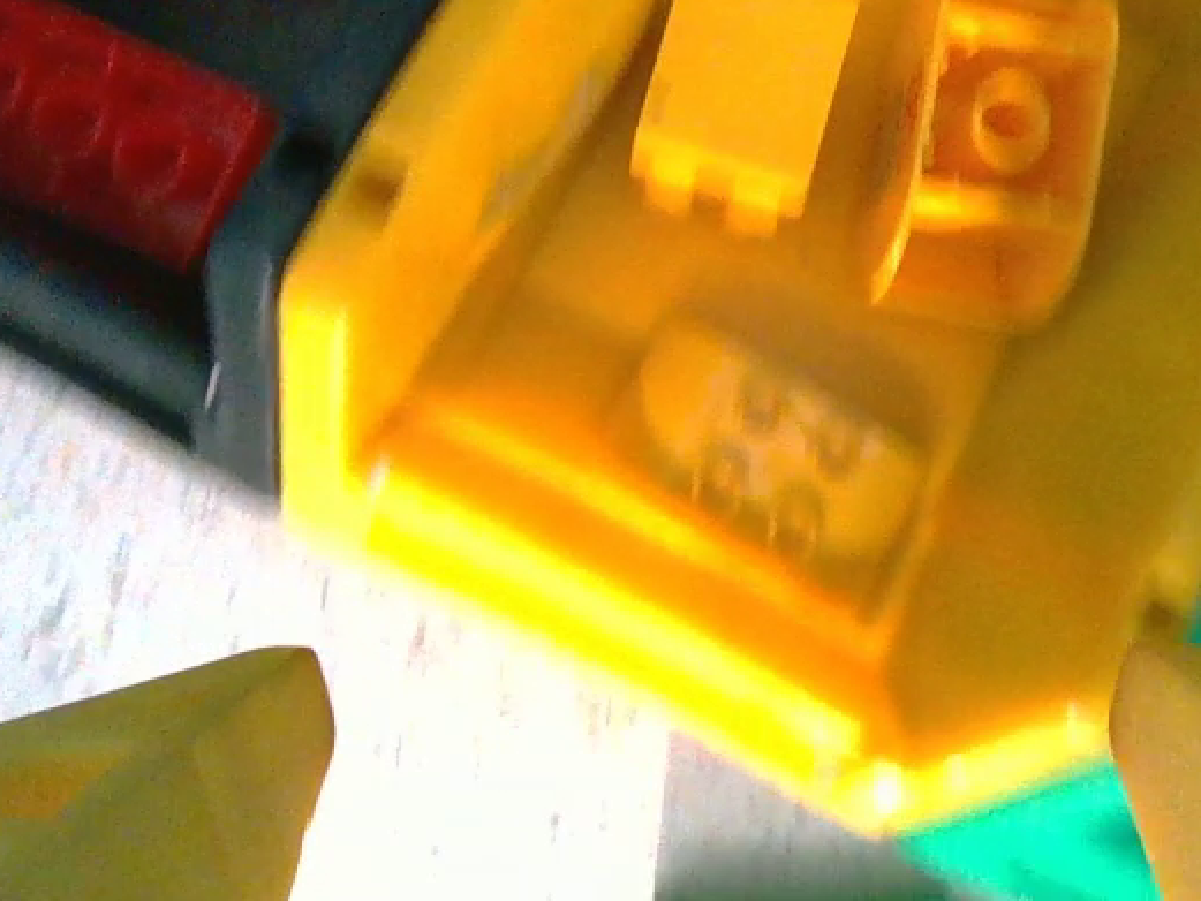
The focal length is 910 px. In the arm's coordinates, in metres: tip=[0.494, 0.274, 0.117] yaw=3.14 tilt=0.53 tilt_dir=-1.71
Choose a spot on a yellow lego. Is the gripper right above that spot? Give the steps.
Yellow lego: pixel (757, 38)
Spot straight below the gripper: (690, 584)
Gap right in the picture ≈ 0.013 m
Gap up in the picture ≈ 0.094 m
Picture right, in the arm's axes = (cos(yaw), sin(yaw)) = (cos(3.14), sin(3.14)) = (-1.000, 0.002)
Picture up, in the arm's axes = (-sin(yaw), cos(yaw)) = (-0.002, -1.000)
Move = gap right · picture right + gap up · picture up = 0.013 · (-1.000, 0.002) + 0.094 · (-0.002, -1.000) = (-0.013, -0.094) m
New position = tip + move = (0.494, 0.274) + (-0.013, -0.094) = (0.481, 0.180) m
Distance to move = √((-0.013)² + (-0.094)²) = 0.095 m
Lined up (within 0.02 m)? 0.095 ≥ 0.02, so no
